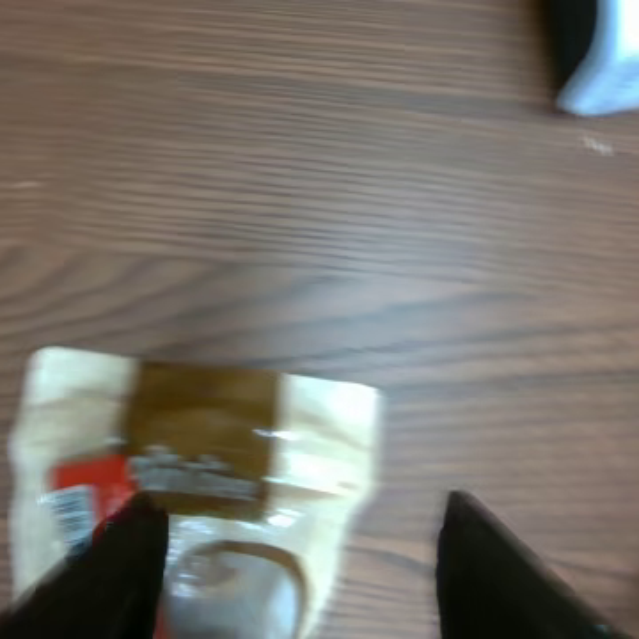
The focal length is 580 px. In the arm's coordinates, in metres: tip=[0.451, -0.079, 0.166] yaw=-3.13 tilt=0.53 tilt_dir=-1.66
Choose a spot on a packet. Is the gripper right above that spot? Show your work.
Packet: pixel (245, 444)
Where the gripper would land: (268, 426)
Error right in the image ≈ -0.009 m
Error up in the image ≈ -0.007 m
Image right, in the arm's axes = (cos(yaw), sin(yaw)) = (cos(-3.13), sin(-3.13)) = (-1.000, -0.012)
Image up, in the arm's axes = (-sin(yaw), cos(yaw)) = (0.012, -1.000)
Move = error right * image right + error up * image up = -0.009 * (-1.000, -0.012) + (-0.007) * (0.012, -1.000) = (0.009, 0.007) m
Goal = tip + move = (0.451, -0.079) + (0.009, 0.007) = (0.460, -0.072) m
Distance to move = sqrt(0.009^2 + 0.007^2) = 0.011 m
Lined up (within 0.02 m)? 0.011 < 0.02, so yes
